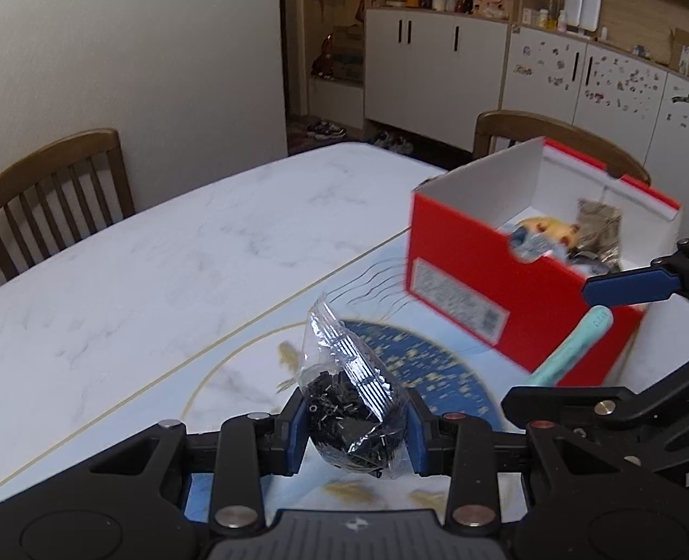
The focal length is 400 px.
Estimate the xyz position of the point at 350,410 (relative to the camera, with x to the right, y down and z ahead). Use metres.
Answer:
(0.002, 0.042, 0.127)

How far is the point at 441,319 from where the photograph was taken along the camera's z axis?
368mm

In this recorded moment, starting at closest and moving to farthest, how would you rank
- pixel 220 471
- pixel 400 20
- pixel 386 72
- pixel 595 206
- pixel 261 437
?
pixel 220 471 → pixel 261 437 → pixel 595 206 → pixel 400 20 → pixel 386 72

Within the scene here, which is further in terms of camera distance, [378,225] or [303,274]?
[378,225]

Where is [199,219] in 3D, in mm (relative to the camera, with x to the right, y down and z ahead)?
(-193, -82, 512)

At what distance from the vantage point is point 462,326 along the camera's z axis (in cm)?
35.5

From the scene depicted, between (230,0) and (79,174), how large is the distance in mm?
675

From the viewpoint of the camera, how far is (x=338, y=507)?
23.2 centimetres

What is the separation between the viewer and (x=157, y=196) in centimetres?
115.3

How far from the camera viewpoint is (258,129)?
4.296 ft

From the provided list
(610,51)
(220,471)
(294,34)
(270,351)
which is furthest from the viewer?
(294,34)

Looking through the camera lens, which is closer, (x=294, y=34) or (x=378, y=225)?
(x=378, y=225)

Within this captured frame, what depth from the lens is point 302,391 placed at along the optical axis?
13.6 centimetres

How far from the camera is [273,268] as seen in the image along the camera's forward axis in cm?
42.7

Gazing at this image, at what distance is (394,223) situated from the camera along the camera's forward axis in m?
0.499

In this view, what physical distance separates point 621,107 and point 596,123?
0.164 metres

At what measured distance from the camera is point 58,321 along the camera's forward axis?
36.2 cm

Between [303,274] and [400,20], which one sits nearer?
[303,274]

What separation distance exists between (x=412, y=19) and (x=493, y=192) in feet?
7.044

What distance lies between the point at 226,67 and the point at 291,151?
155.9 cm

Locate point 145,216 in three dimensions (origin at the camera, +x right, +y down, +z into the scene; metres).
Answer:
(-0.282, -0.092, 0.524)

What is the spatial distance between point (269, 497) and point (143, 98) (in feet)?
3.673

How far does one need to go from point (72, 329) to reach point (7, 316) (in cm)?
12.5
